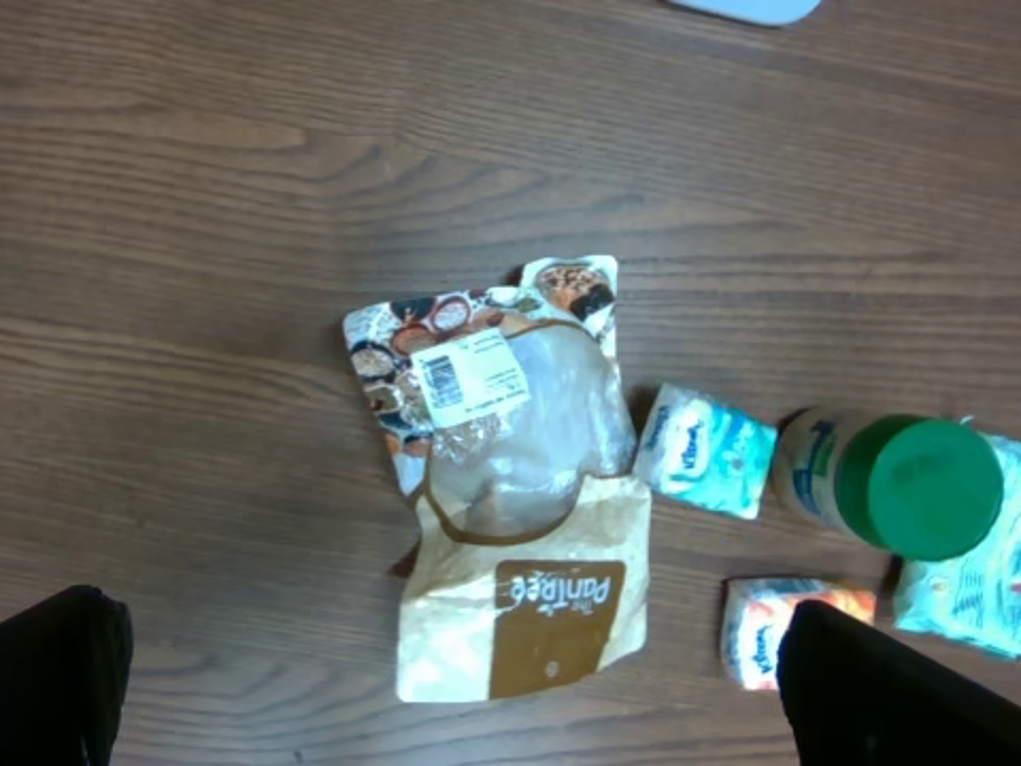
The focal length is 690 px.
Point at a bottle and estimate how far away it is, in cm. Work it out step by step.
Location: (894, 477)
Endpoints: (877, 544), (898, 416)
Size in pixels = √((898 - 877)² + (544 - 416)²) = 130 px
Actual size ≈ 5.9 cm
Distance from the camera = focal length · actual size / size in pixels = 690 · 5.9 / 130 = 31.3 cm
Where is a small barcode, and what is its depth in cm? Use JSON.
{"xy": [443, 386], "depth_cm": 32.5}
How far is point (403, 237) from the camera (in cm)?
37.2
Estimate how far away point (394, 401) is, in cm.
32.7
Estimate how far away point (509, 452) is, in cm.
35.9
